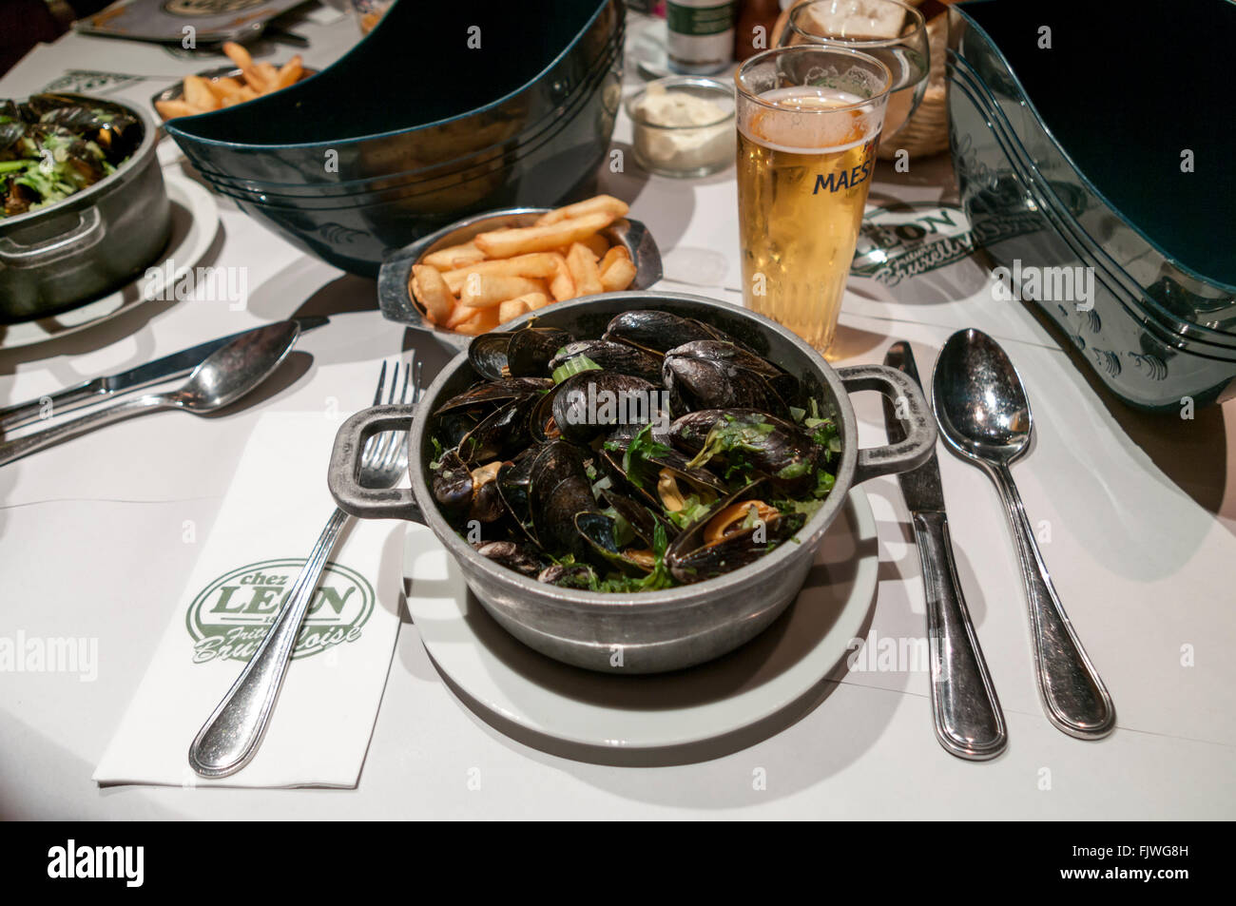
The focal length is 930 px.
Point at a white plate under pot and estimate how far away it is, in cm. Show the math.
Position in the image: (649, 700)
Edges: (441, 674), (864, 633)
Apparent size = sqrt((864 - 441)^2 + (674 - 633)^2) = 425 px
True size ≈ 15.2 cm
Distance from the camera = focal length * true size / apparent size = 930 * 15.2 / 425 = 33.3 cm
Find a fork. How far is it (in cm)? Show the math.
Position in the image: (282, 635)
Edges: (208, 777), (419, 365)
Apparent size = sqrt((419 - 208)^2 + (777 - 365)^2) = 463 px
True size ≈ 17.5 cm
Distance from the camera = focal length * true size / apparent size = 930 * 17.5 / 463 = 35.2 cm
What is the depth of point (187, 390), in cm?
48.3
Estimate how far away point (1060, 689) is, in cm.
34.2
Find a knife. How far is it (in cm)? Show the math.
Position in the image: (947, 606)
Edges: (895, 342), (976, 758)
Apparent size = sqrt((976 - 895)^2 + (758 - 342)^2) = 424 px
True size ≈ 15.9 cm
Distance from the camera = focal length * true size / apparent size = 930 * 15.9 / 424 = 34.9 cm
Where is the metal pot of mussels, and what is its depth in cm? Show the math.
Position in the image: (635, 474)
Edges: (334, 494), (932, 445)
Apparent size = sqrt((932 - 334)^2 + (494 - 445)^2) = 600 px
True size ≈ 21.6 cm
Distance from the camera = focal length * true size / apparent size = 930 * 21.6 / 600 = 33.5 cm
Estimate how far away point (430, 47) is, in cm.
59.1
